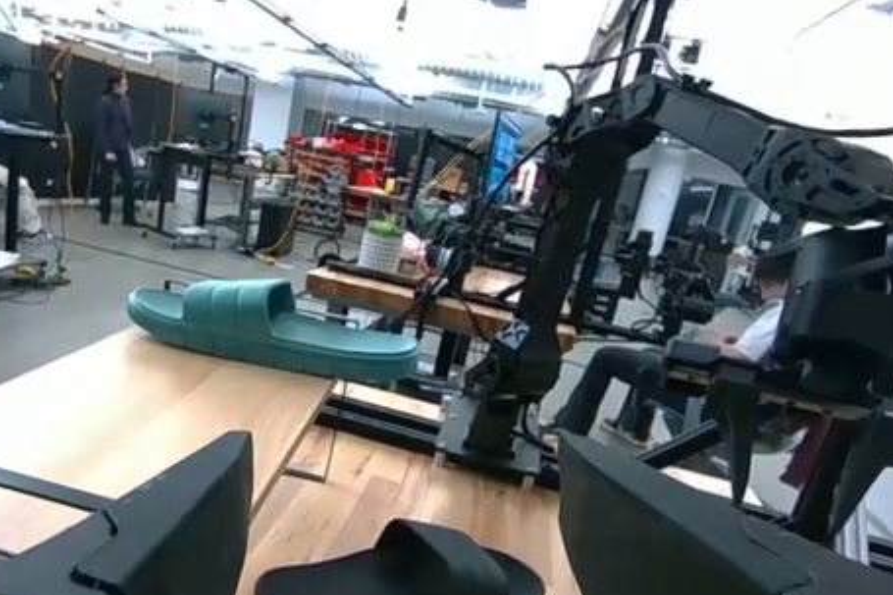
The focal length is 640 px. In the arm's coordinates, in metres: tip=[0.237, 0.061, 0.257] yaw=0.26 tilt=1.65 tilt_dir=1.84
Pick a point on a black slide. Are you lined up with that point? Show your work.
Black slide: at (428, 592)
Spot straight below the gripper: below the picture
Offset right in the picture ≈ 0.086 m
Offset up in the picture ≈ 0.315 m
Picture right, in the arm's axes = (cos(yaw), sin(yaw)) = (cos(0.26), sin(0.26)) = (0.966, 0.257)
Picture up, in the arm's axes = (-sin(yaw), cos(yaw)) = (-0.257, 0.966)
Move = offset right × picture right + offset up × picture up = 0.086 × (0.966, 0.257) + 0.315 × (-0.257, 0.966) = (0.002, 0.326) m
New position = tip + move = (0.237, 0.061) + (0.002, 0.326) = (0.239, 0.387) m
Length of the move = √(0.002² + 0.326²) = 0.326 m
Lined up (within 0.02 m)? 0.326 ≥ 0.02, so no
